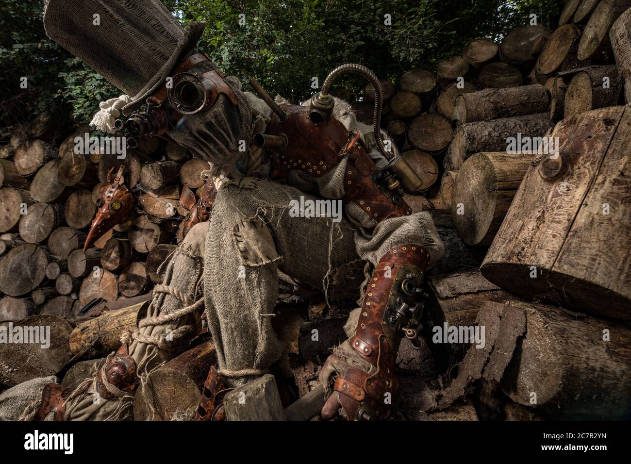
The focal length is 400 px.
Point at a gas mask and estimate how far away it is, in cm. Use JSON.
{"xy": [195, 112], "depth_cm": 84.2}
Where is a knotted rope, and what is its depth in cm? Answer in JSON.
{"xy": [109, 113], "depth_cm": 93.3}
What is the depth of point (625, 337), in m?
0.763
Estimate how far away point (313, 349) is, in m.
1.157
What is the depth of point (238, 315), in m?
0.915
